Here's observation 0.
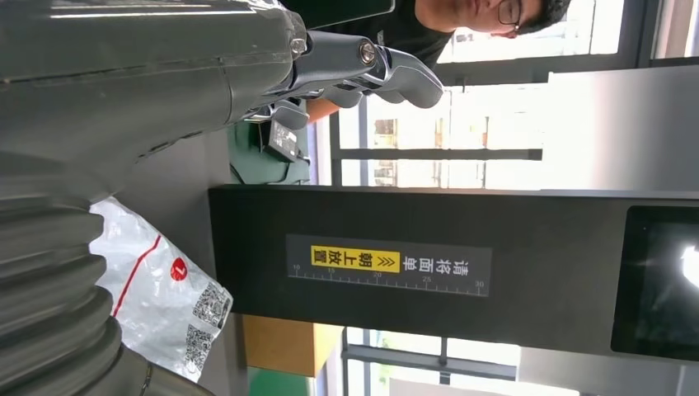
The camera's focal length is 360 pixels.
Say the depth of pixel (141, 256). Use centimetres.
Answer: 26.4 cm.
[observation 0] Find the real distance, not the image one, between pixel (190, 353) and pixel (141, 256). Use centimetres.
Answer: 9.8 cm.
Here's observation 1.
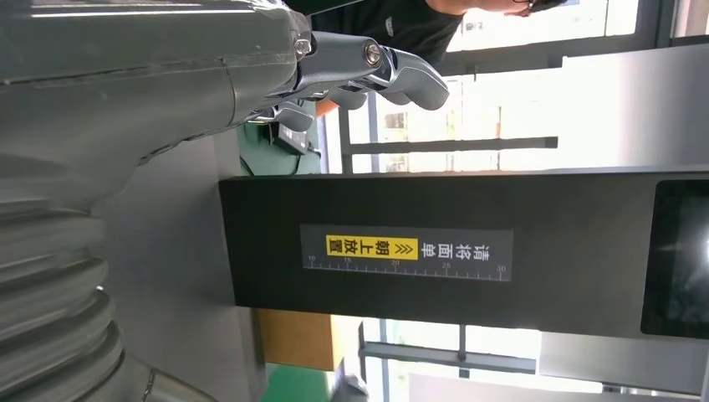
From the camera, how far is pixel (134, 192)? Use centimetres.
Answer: 29.2 cm.
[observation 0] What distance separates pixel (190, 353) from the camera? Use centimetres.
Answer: 30.1 cm.
